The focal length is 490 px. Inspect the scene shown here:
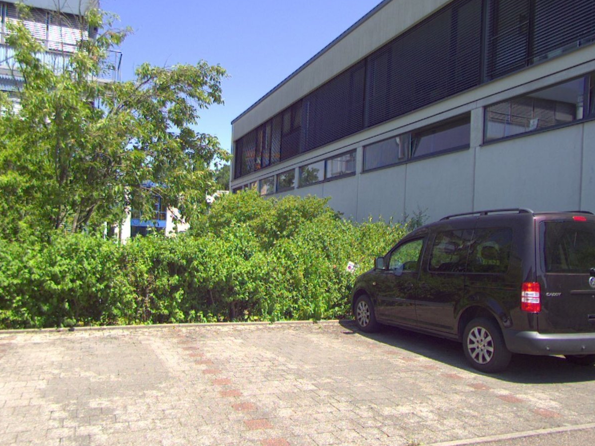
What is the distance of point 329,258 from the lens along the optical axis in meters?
9.84

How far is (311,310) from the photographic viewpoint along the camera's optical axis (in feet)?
29.9

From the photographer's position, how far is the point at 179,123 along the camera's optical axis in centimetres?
1266

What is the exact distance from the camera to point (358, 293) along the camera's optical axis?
882cm

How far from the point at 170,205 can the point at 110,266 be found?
3.29m

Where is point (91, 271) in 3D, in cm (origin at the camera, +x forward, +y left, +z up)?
(744, 322, -72)

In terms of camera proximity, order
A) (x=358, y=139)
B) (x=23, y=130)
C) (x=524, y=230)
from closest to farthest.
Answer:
1. (x=524, y=230)
2. (x=23, y=130)
3. (x=358, y=139)

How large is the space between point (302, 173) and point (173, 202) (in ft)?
43.8

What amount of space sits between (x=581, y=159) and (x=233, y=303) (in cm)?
740

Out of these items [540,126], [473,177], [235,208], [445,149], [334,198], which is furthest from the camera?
[235,208]

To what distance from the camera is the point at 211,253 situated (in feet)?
27.5

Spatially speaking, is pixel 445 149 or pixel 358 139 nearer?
pixel 445 149

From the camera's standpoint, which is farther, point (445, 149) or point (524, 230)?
point (445, 149)

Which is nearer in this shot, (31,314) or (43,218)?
(31,314)

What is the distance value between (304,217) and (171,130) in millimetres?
5999

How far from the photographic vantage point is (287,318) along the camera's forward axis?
870 cm

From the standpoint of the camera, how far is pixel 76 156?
8.75m

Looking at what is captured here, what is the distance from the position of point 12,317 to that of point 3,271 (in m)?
0.78

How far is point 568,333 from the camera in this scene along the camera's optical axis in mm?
5426

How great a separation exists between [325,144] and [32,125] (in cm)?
1326

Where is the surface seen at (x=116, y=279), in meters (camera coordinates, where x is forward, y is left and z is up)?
(7.76, 2.94, -0.89)

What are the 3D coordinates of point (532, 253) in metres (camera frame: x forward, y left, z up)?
(5.53, -2.50, -0.31)

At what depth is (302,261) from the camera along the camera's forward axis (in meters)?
9.48
